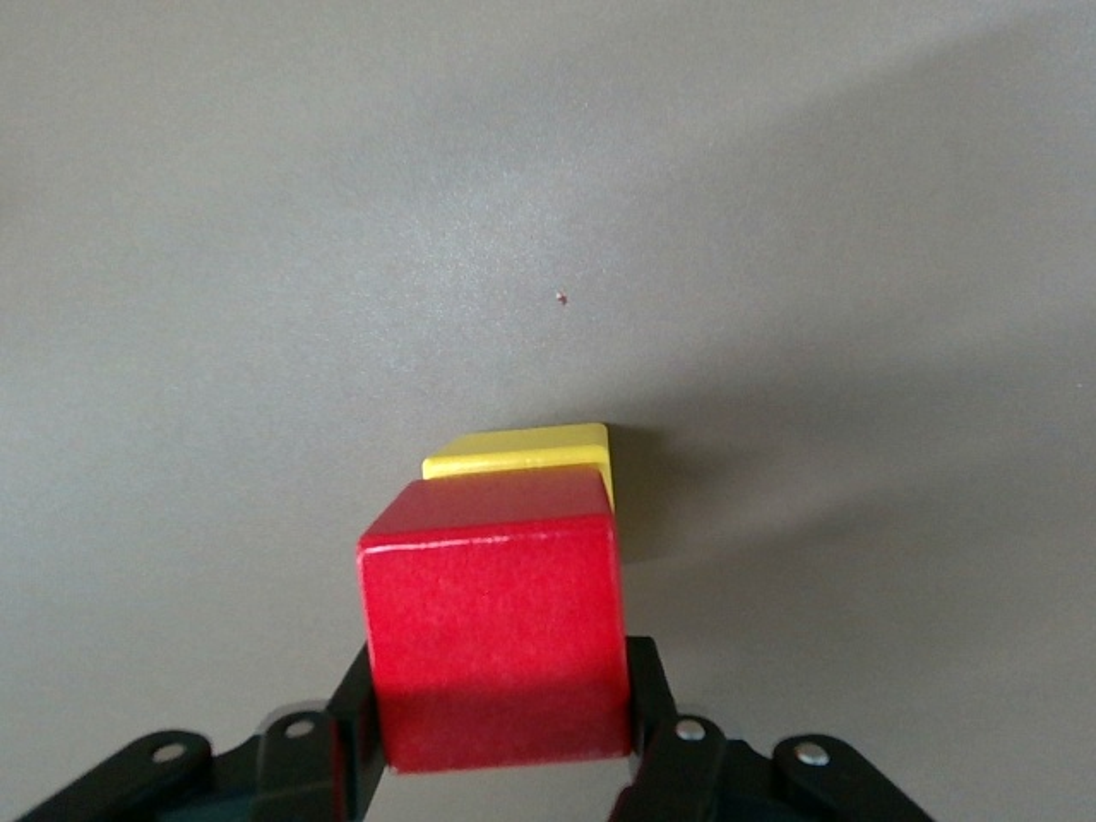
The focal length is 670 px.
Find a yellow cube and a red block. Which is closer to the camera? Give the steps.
Yellow cube: pixel (553, 446), depth ≈ 18.5 cm
Red block: pixel (488, 569), depth ≈ 12.4 cm
Compare the depths: 12.4 < 18.5
Answer: red block
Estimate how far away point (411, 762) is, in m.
0.129
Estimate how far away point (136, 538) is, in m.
0.236
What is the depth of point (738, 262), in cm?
20.9
